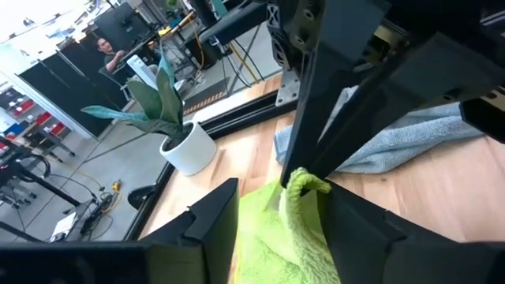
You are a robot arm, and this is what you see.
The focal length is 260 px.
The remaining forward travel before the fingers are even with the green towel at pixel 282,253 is thirteen centimetres.
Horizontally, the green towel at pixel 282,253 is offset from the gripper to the right.
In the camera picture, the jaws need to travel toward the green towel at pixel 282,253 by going down.
